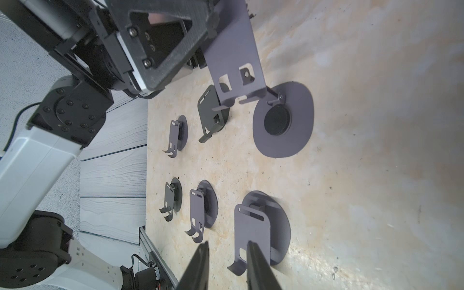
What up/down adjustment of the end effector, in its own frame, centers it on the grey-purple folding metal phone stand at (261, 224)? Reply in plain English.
You'd move 0.065 meters down.
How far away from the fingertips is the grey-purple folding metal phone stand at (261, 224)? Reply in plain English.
0.105 meters, roughly.
